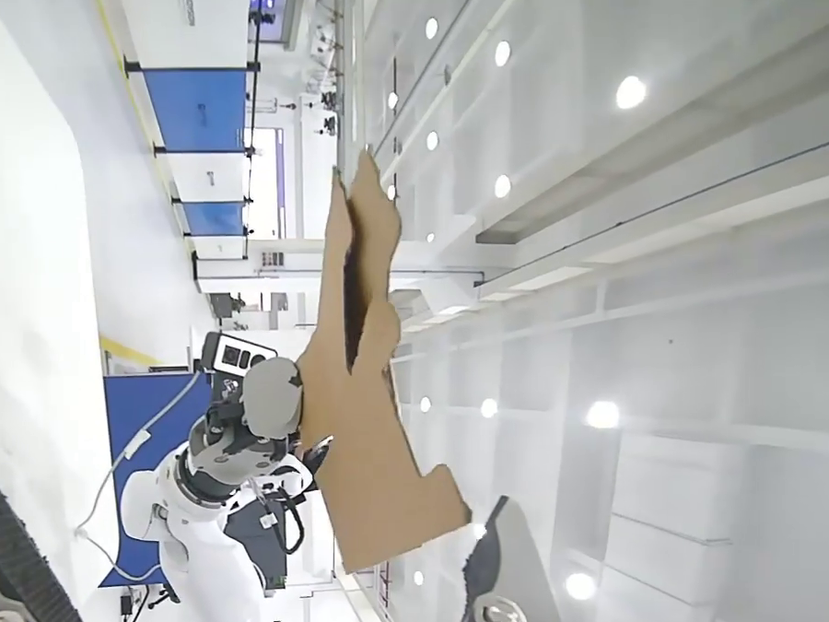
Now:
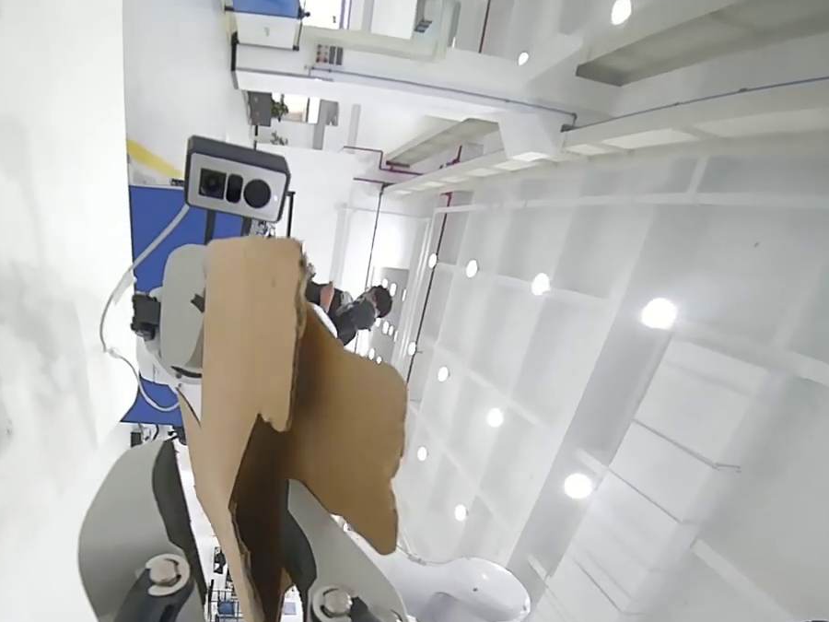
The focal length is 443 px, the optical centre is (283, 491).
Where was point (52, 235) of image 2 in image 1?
[30, 424]
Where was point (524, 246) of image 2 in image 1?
[467, 379]
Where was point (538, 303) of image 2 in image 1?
[491, 424]
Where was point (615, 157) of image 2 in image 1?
[525, 297]
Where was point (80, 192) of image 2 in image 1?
[57, 386]
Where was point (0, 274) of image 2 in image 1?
out of view
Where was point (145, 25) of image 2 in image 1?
[119, 254]
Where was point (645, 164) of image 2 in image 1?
[552, 298]
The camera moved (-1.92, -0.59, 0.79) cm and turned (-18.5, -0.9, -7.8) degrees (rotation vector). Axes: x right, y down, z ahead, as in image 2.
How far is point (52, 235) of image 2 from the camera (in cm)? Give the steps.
Match in image 1: (30, 424)
Lens distortion: too large to triangulate
Depth: about 36.7 cm
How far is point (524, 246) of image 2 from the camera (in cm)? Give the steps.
Match in image 1: (467, 379)
Lens distortion: too large to triangulate
Depth: about 520.9 cm
